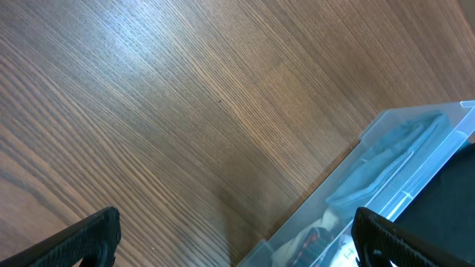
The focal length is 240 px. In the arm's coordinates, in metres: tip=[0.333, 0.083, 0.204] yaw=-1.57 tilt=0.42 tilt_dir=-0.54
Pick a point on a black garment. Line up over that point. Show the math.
Black garment: at (438, 217)
Spot straight below the gripper: (198, 143)
Offset right in the picture ≈ 0.249 m
Offset up in the picture ≈ -0.072 m
Picture right, in the arm's axes = (cos(yaw), sin(yaw)) = (cos(-1.57), sin(-1.57)) = (0.001, -1.000)
Picture up, in the arm's axes = (-sin(yaw), cos(yaw)) = (1.000, 0.001)
Move = offset right · picture right + offset up · picture up = 0.249 · (0.001, -1.000) + (-0.072) · (1.000, 0.001) = (-0.072, -0.249) m
New position = tip + move = (0.333, 0.083) + (-0.072, -0.249) = (0.261, -0.166) m
Distance to move = √((-0.072)² + (-0.249)²) = 0.259 m
Already lined up (within 0.02 m)? 0.259 ≥ 0.02, so no
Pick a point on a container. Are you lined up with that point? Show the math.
Container: at (410, 178)
Spot straight below the gripper: (198, 143)
Offset right in the picture ≈ 0.186 m
Offset up in the picture ≈ -0.019 m
Picture right, in the arm's axes = (cos(yaw), sin(yaw)) = (cos(-1.57), sin(-1.57)) = (0.001, -1.000)
Picture up, in the arm's axes = (-sin(yaw), cos(yaw)) = (1.000, 0.001)
Move = offset right · picture right + offset up · picture up = 0.186 · (0.001, -1.000) + (-0.019) · (1.000, 0.001) = (-0.019, -0.186) m
New position = tip + move = (0.333, 0.083) + (-0.019, -0.186) = (0.314, -0.103) m
Distance to move = √((-0.019)² + (-0.186)²) = 0.187 m
Lined up (within 0.02 m)? 0.187 ≥ 0.02, so no
